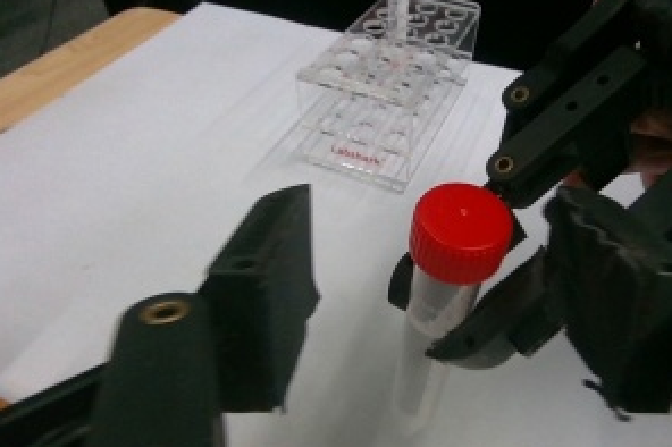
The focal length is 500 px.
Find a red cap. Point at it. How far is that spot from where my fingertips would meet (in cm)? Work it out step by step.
Where the fingertips would meet: at (427, 239), depth: about 11.4 cm
Red cap: at (462, 234), depth: about 10.1 cm
Ahead = object depth - fingertip depth = 10.1 - 11.4 = -1.3 cm
Right of the fingertips: about 0.6 cm
Down from the fingertips: about -0.2 cm
Total distance = sqrt(ahead^2 + right^2 + down^2) = sqrt((-1.3)^2 + 0.6^2 + (-0.2)^2) = 1.4 cm
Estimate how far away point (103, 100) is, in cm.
40.0
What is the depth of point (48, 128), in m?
0.374
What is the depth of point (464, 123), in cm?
40.3
